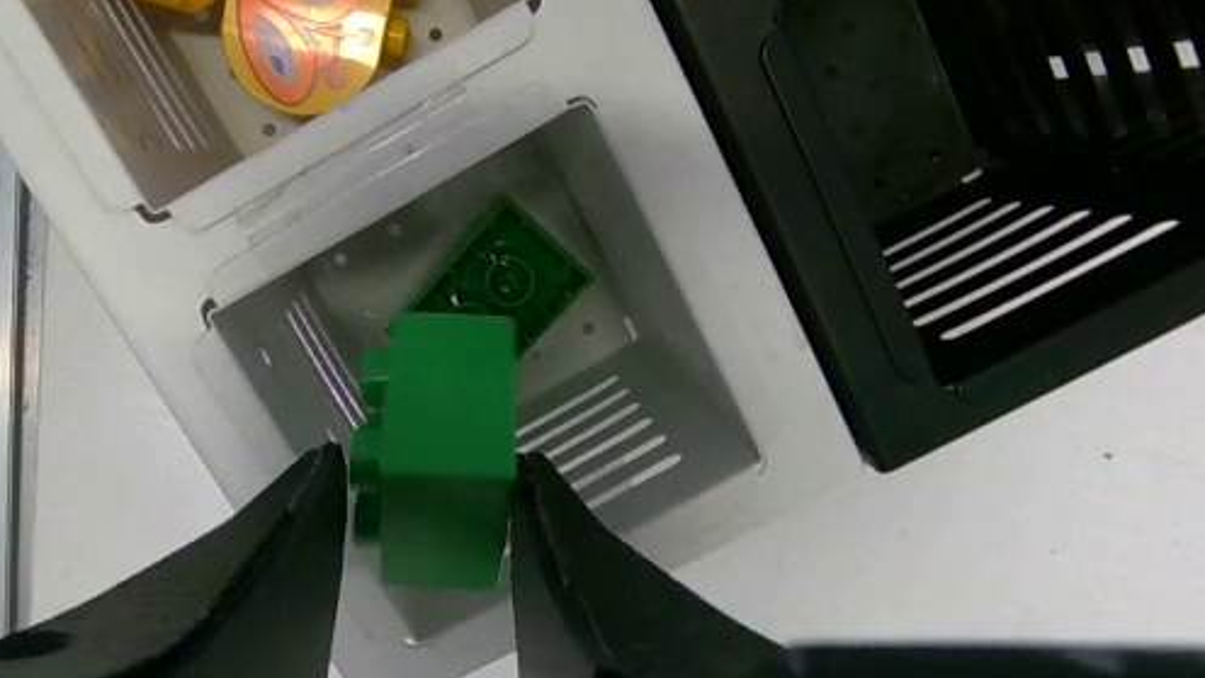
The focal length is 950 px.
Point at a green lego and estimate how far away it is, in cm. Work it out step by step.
Position in the image: (431, 462)
Edge pixels: (433, 314), (433, 586)
Size in the image = 586 - 314 = 272 px
True size ≈ 4.2 cm
Depth = focal length * true size / size in the image = 950 * 4.2 / 272 = 14.7 cm
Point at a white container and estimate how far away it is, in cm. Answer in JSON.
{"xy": [550, 98], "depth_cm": 15.9}
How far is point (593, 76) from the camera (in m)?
0.16
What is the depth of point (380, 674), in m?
0.18
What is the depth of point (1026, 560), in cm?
32.4
